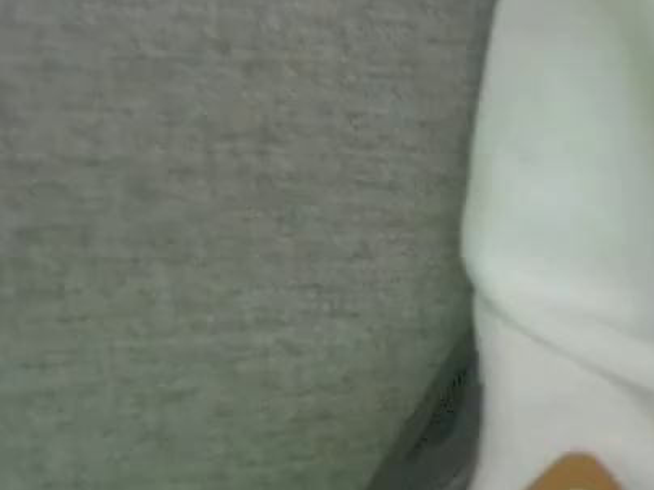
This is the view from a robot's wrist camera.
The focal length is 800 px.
Please tell me the depth of the spot at pixel <310, 274> as seen from the camera. Use inches.
3.8
Compute the depth of the spot at pixel <72, 245> in camera coordinates. Use inches.
3.8
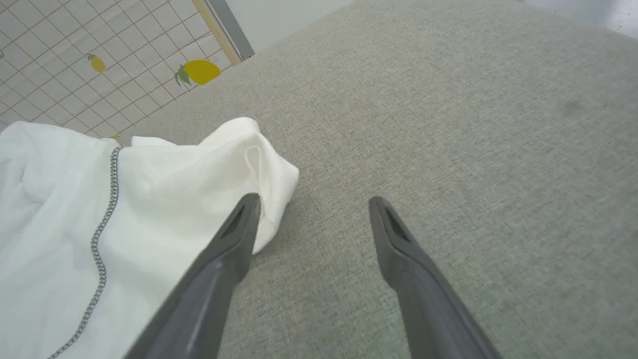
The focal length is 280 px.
Please tell me the depth of the garment @ <58, 229> as seen from the camera. Use inches.
6.4
Compute the depth of the spot at pixel <54, 98> in camera coordinates. Use inches.
25.9
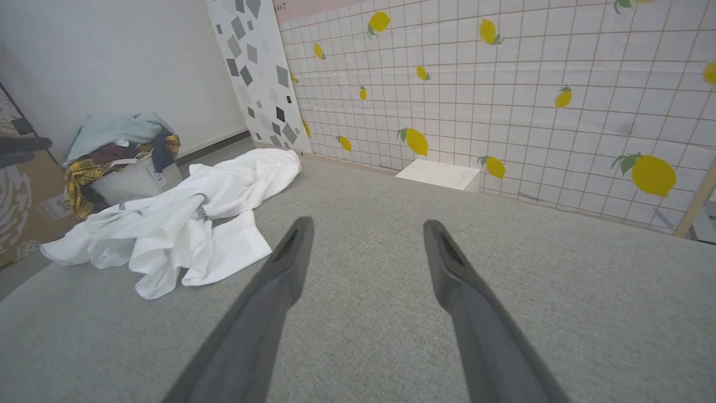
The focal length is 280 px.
Please tell me the depth of the lemon-patterned wall @ <503, 84> as seen from the camera. Use inches.
26.9
Compute the depth of the spot at pixel <606, 346> in camera coordinates. Use inches.
6.5
